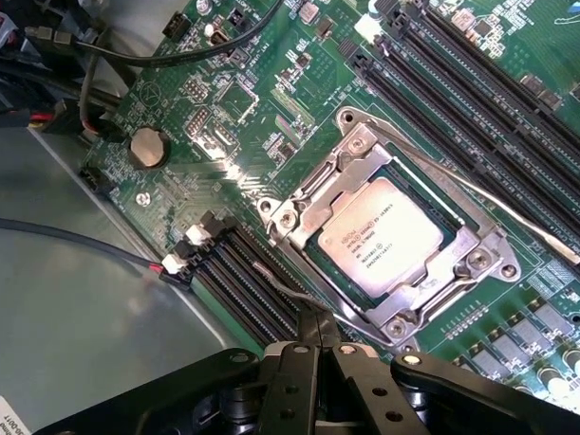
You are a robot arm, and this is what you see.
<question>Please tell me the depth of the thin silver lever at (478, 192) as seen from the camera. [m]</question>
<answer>0.154</answer>
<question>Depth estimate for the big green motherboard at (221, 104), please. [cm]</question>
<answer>18.2</answer>
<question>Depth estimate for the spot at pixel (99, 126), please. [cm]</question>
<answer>18.4</answer>
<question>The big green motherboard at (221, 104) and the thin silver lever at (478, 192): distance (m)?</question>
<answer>0.123</answer>
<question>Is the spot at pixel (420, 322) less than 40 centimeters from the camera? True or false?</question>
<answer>true</answer>
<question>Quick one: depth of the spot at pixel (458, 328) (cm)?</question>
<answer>16.3</answer>
